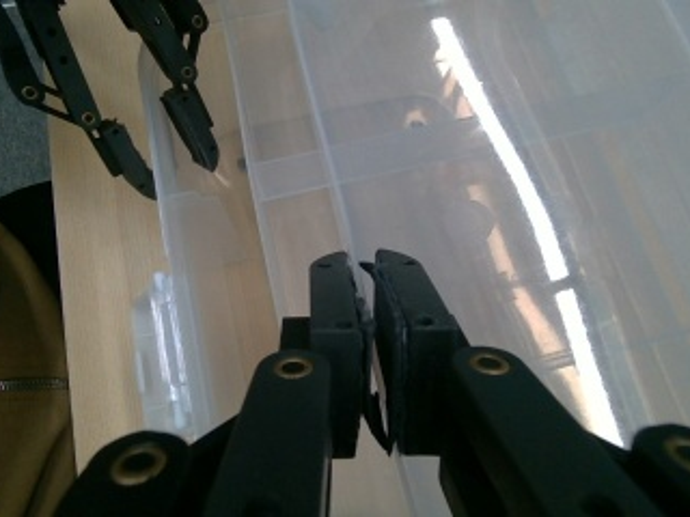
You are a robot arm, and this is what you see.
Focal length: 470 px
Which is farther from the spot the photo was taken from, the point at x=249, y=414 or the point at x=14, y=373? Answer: the point at x=14, y=373
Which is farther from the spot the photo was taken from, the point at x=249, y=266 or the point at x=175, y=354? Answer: the point at x=249, y=266
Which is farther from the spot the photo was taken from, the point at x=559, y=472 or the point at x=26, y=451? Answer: the point at x=26, y=451
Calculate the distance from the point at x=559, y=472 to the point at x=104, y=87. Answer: 14.3 inches
